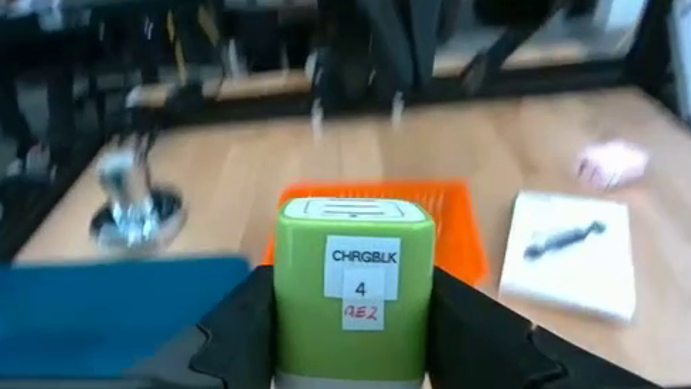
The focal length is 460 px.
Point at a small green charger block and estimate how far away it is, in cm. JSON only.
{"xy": [354, 245], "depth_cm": 8.9}
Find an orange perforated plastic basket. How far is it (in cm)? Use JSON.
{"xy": [442, 195], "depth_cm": 38.2}
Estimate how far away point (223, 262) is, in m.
0.328
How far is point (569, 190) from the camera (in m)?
0.439
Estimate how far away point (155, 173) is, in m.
0.572
